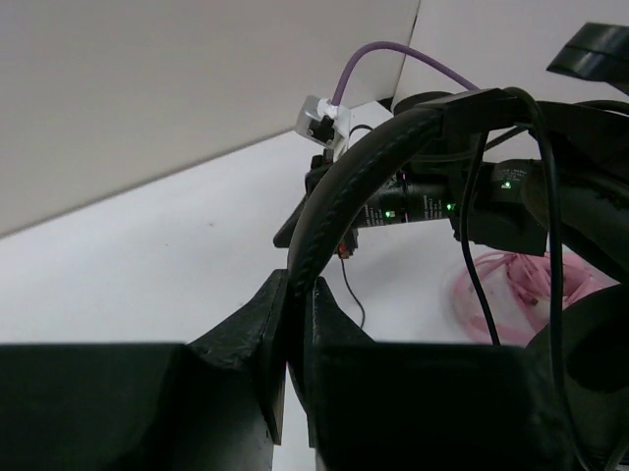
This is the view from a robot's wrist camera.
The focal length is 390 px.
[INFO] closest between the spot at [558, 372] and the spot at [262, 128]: The spot at [558, 372].
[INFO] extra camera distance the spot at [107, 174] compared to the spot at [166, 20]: 12.4 centimetres.
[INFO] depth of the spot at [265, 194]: 73.1 centimetres.
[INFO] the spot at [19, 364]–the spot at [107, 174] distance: 70.7 centimetres.
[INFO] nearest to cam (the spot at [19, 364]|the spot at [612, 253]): The spot at [19, 364].
